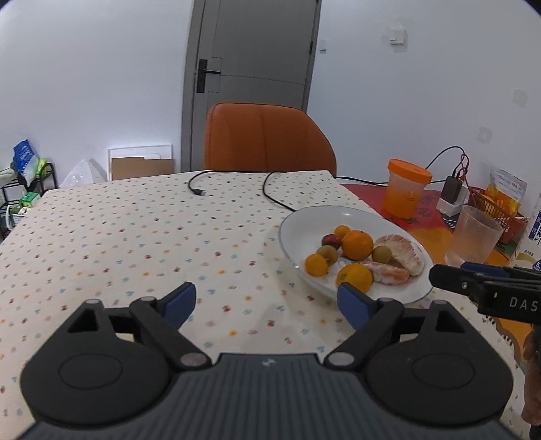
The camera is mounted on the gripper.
In this picture, how far from the camera is the orange chair @ (267, 141)?
Depth: 75.1 centimetres.
In this picture, how far from the camera is point (456, 141)?
Depth: 68.9 centimetres.
In this picture, how far from the camera is point (373, 144)?
Depth: 114.3 centimetres.
In this picture, how far from the camera is the white plate @ (304, 226)?
Depth: 34.4 centimetres.
In this picture, how far from the camera is point (293, 78)?
Depth: 157.2 centimetres.
In this picture, how far from the camera is point (82, 66)?
Depth: 104.9 centimetres.
please estimate depth for point (370, 110)
It's 111.9 centimetres away.
Between point (373, 332) and point (424, 133), which is further from where the shot was taken?
Farther: point (424, 133)
